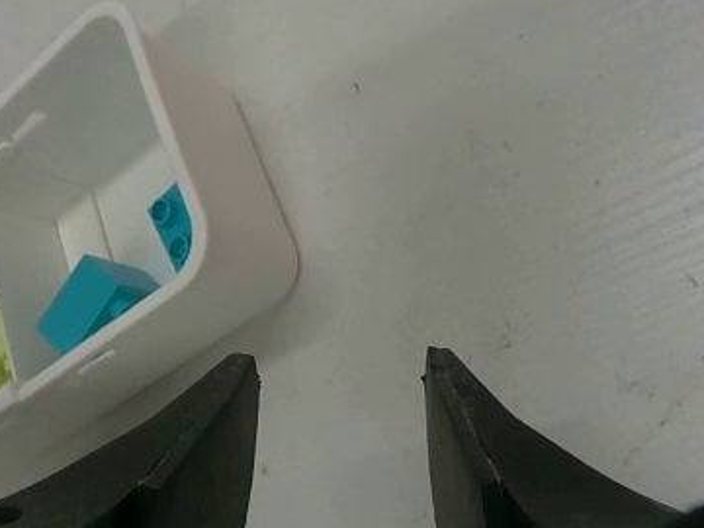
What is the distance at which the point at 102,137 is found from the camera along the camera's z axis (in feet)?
0.935

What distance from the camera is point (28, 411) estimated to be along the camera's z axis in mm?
246

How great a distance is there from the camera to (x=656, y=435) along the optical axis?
19.7cm

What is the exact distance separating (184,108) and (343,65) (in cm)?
5.9

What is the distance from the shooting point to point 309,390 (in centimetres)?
25.2

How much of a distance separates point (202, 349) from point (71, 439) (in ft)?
0.257

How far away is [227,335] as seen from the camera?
0.272 m

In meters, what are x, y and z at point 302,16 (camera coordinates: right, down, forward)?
(-0.017, -0.087, 0.272)

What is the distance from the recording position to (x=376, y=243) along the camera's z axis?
0.806ft

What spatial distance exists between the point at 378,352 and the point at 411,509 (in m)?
0.048

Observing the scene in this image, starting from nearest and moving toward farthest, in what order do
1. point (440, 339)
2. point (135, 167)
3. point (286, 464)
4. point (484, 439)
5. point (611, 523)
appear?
point (611, 523), point (484, 439), point (440, 339), point (286, 464), point (135, 167)

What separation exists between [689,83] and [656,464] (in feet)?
0.329

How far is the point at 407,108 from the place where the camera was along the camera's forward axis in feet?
0.806

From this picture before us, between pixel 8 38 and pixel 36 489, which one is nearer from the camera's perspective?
pixel 36 489

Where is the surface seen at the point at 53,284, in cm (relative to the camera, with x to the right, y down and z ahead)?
(-11.4, 0.8, 29.9)

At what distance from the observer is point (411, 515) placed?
228 millimetres

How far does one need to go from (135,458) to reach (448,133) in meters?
0.167

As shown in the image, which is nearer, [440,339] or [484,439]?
[484,439]

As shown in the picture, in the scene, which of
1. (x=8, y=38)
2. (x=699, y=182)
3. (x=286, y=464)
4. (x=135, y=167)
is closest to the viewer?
(x=699, y=182)

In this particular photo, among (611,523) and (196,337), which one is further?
(196,337)

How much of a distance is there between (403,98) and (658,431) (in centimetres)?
12.5

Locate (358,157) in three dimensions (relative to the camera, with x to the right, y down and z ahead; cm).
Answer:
(0.2, -3.5, 25.3)

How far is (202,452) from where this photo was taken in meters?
0.100
